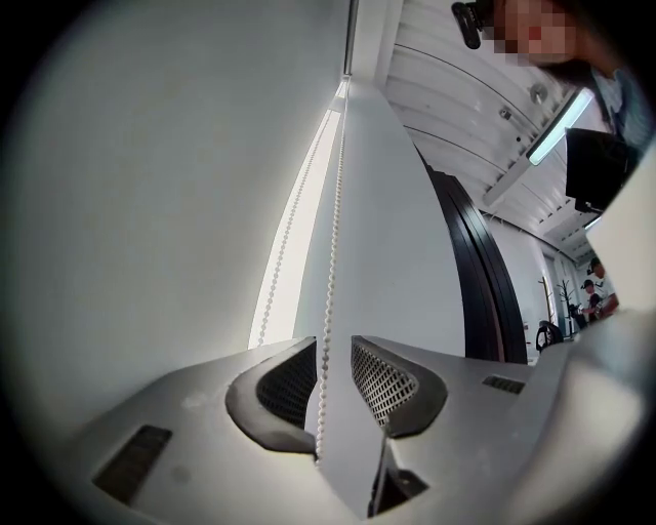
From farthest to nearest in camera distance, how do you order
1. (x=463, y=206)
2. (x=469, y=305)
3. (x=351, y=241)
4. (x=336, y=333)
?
(x=463, y=206), (x=469, y=305), (x=351, y=241), (x=336, y=333)

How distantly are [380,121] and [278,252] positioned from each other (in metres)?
0.454

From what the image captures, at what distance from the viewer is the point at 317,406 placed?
0.106 m

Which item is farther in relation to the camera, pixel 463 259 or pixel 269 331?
pixel 463 259

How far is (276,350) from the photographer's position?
7.7cm

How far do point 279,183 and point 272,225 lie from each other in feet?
0.238

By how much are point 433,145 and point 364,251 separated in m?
2.040

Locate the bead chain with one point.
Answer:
[336, 207]

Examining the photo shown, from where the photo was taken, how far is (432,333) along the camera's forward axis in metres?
0.131

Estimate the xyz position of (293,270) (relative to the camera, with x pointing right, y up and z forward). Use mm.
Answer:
(-37, -8, 149)

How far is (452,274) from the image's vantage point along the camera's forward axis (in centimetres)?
15.8

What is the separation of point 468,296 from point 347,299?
0.377 meters

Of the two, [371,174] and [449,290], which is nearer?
[449,290]

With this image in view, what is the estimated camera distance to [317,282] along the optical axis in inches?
5.69

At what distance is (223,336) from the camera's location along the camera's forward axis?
0.117m

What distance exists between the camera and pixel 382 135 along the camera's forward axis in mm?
282

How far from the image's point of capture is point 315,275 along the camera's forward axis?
0.483 ft

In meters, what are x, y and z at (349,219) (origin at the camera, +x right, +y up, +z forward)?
(0.021, 0.049, 0.176)
